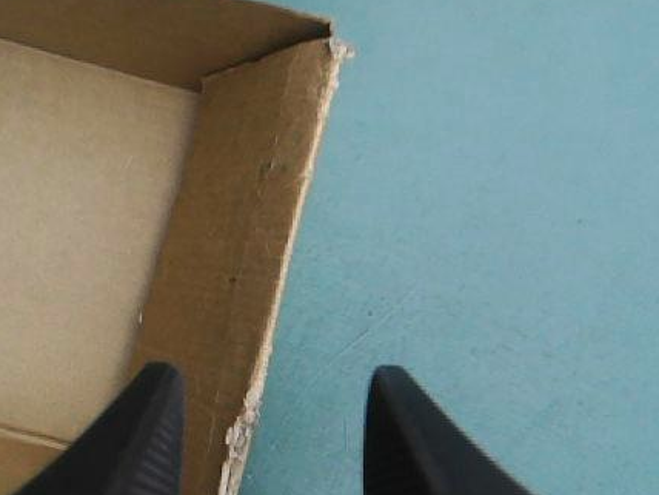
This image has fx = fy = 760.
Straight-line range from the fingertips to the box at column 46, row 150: 248 mm.
